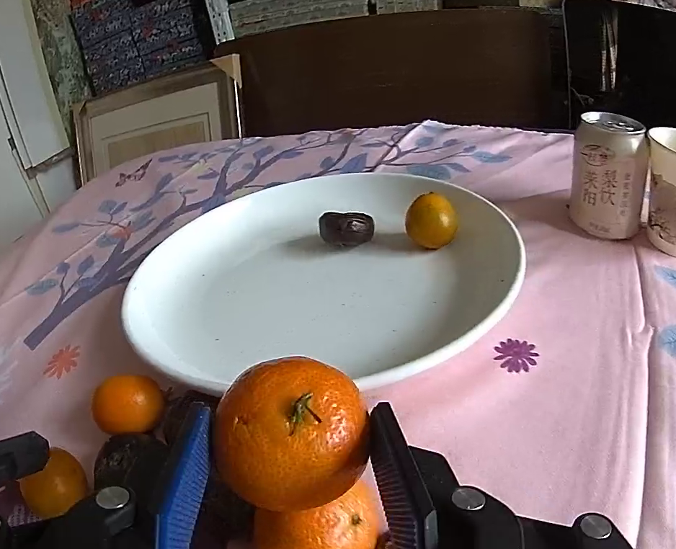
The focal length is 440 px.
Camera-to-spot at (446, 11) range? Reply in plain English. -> Roughly 0.922 m.
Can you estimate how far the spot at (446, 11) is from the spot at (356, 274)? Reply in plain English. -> approx 0.929 m
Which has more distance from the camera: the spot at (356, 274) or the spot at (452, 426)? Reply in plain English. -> That's the spot at (356, 274).
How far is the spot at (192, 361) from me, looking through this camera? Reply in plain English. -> That's 0.235 m.
